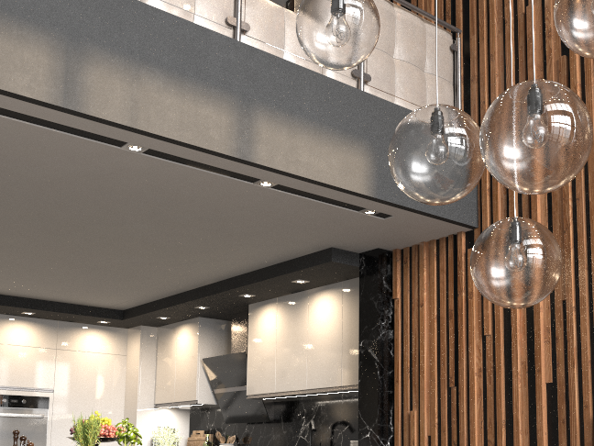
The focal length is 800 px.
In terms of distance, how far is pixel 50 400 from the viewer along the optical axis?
7922mm

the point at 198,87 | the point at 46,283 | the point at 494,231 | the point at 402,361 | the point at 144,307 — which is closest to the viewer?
the point at 494,231

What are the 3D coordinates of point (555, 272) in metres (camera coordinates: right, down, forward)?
(0.65, 0.12, 1.98)

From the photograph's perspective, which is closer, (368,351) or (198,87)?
(198,87)

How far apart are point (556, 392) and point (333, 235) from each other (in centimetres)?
177

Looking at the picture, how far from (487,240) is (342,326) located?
4.06 metres

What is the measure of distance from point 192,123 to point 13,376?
192 inches

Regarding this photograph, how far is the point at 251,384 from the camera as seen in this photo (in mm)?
6851

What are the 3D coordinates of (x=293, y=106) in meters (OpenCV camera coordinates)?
(-0.01, -0.59, 4.29)

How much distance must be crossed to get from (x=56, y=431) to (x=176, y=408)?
3.93 ft

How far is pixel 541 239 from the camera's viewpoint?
197cm

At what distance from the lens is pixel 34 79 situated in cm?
348

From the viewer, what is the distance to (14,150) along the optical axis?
4.01 m

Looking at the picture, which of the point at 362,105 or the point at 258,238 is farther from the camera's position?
the point at 258,238

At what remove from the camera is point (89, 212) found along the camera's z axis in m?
4.94

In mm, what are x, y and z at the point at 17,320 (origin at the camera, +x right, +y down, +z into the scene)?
(-2680, 954, 7927)

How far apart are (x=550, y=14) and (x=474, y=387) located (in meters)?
2.27

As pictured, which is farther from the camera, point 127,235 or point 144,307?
point 144,307

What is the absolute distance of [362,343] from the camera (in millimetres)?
5478

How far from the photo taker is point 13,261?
6.19 meters

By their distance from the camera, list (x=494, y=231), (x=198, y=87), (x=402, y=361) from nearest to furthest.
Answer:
(x=494, y=231) < (x=198, y=87) < (x=402, y=361)

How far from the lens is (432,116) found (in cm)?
189

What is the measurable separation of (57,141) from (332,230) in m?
1.88
